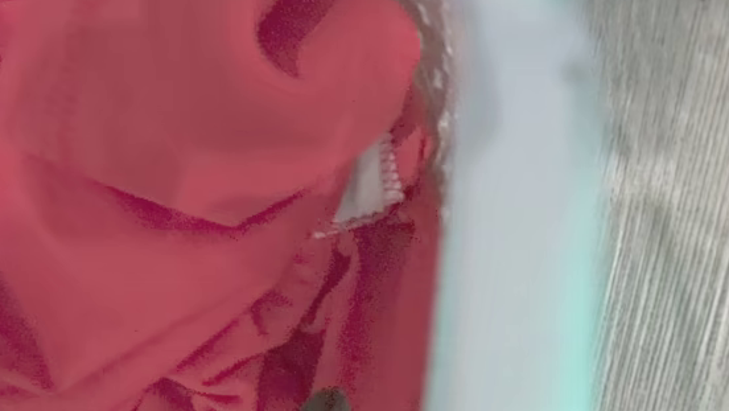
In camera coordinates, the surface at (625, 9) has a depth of 7.4 inches.
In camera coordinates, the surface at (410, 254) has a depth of 7.2 inches.
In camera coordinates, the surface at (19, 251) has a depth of 6.7 inches.
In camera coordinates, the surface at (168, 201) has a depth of 6.0 inches.
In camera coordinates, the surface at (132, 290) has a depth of 6.7 inches.
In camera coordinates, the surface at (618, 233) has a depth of 7.5 inches.
